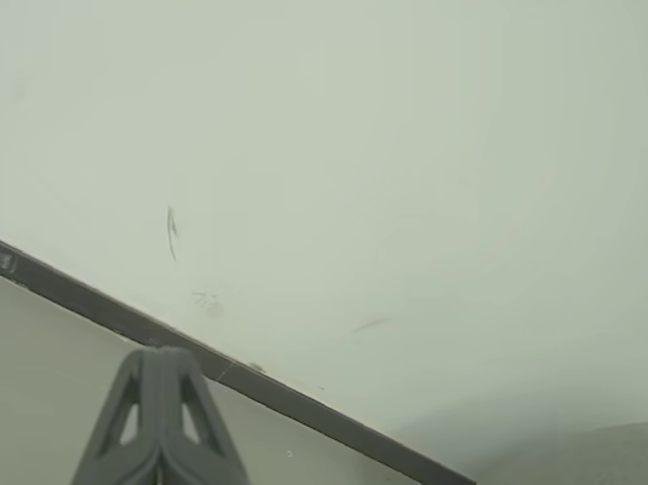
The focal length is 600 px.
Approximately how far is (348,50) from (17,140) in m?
0.328

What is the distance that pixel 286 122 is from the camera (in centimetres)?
55.2

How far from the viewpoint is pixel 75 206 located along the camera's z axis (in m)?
0.592

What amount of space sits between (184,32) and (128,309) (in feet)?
1.078

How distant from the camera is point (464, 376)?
73.7cm

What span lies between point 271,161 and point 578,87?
0.258 m

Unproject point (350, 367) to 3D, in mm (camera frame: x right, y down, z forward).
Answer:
(32, 150, 729)

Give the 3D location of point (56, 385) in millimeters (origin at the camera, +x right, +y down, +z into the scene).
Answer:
(-280, 153, 576)

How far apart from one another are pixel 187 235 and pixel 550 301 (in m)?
0.382

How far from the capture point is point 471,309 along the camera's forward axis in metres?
0.678

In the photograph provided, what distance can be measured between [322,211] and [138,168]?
0.188 m

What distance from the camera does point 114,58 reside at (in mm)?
508

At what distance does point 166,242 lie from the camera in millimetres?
622

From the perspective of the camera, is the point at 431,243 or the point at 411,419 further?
the point at 411,419

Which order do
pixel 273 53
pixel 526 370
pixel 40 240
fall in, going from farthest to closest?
pixel 526 370
pixel 40 240
pixel 273 53

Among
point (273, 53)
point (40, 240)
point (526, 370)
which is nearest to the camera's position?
point (273, 53)

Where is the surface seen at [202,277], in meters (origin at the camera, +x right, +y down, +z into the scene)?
(-0.133, 0.039, 0.650)

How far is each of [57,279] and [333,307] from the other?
32.1 centimetres

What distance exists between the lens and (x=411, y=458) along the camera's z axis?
0.821 meters

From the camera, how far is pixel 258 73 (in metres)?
0.525

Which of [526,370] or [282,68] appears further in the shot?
[526,370]

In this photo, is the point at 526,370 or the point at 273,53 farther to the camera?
the point at 526,370

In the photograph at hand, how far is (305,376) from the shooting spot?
2.416 ft
